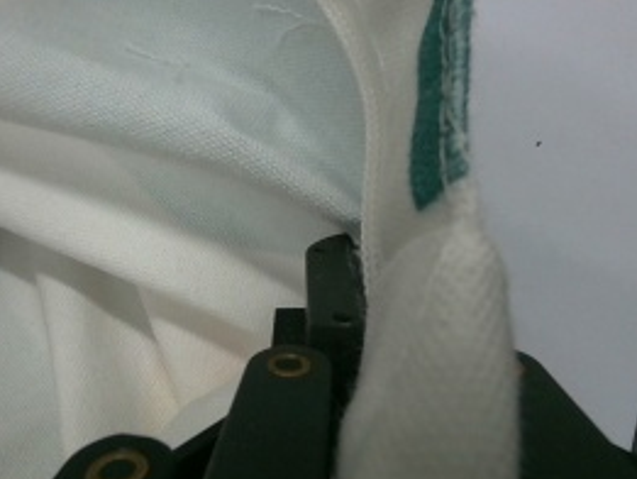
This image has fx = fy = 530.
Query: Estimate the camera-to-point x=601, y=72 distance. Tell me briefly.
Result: About 7.9 inches from the camera.
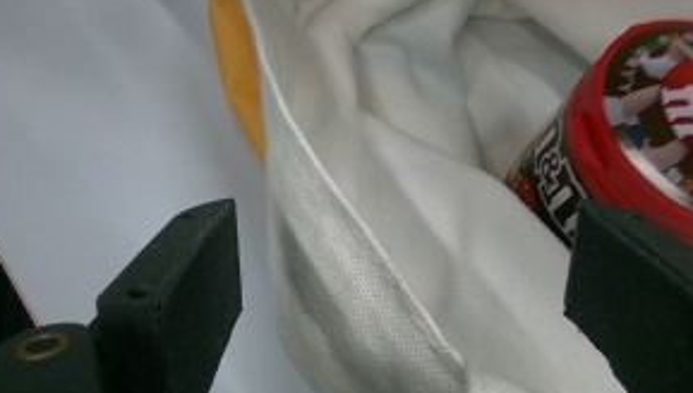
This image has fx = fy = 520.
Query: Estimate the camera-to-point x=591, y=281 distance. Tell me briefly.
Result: About 3.6 inches from the camera.
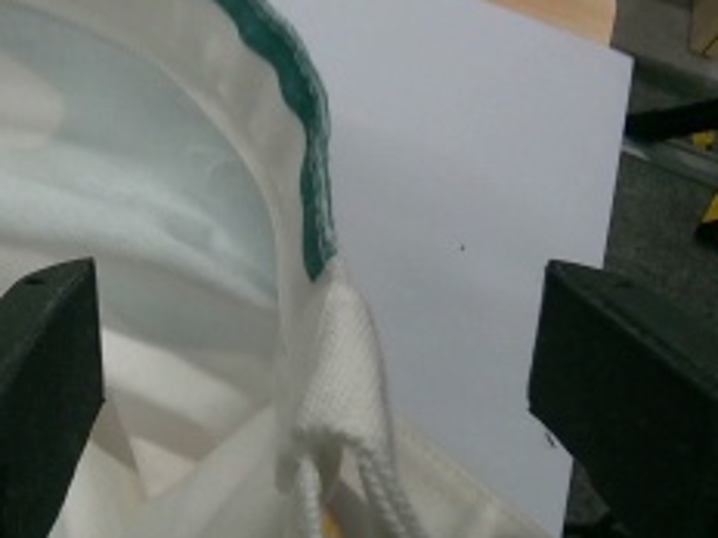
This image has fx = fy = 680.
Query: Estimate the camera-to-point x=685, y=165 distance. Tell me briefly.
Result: About 49.2 inches from the camera.
